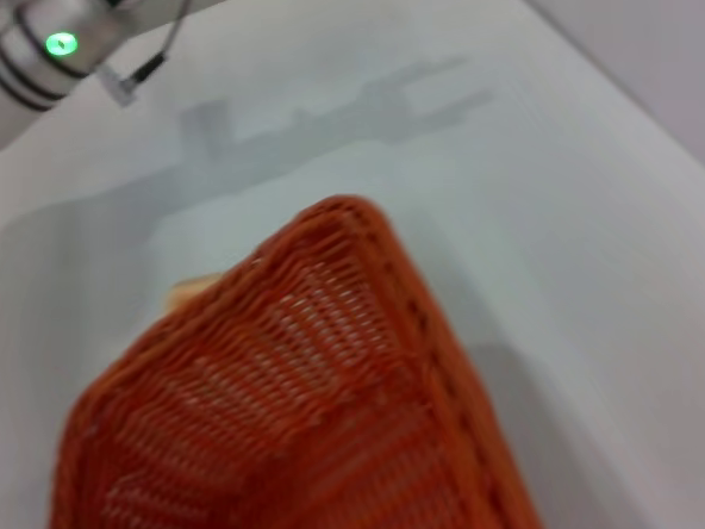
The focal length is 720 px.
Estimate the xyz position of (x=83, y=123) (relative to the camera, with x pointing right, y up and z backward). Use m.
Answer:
(-0.258, 0.136, -0.705)

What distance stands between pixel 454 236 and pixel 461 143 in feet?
0.312

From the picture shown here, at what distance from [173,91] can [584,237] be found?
1.404 feet

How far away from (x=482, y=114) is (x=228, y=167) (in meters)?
0.212

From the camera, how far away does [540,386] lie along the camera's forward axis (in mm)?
400

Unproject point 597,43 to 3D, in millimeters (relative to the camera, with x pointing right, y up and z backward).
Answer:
(180, 163, -534)

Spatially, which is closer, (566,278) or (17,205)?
(566,278)

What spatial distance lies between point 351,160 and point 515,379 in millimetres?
237

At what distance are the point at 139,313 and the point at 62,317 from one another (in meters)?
0.064

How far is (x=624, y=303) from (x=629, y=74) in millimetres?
181

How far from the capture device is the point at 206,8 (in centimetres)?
79.5

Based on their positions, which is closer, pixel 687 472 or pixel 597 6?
pixel 687 472

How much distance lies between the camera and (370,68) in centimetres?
64.2

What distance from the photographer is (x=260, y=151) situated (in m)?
0.606

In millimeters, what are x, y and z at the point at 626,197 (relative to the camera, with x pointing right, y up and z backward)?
(179, 44, -471)

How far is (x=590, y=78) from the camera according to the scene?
55.6 centimetres

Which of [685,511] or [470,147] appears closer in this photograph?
[685,511]

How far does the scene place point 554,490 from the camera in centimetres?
36.2

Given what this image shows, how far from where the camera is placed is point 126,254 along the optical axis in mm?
563

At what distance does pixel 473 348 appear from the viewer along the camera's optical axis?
1.404 ft

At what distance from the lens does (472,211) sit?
19.67 inches
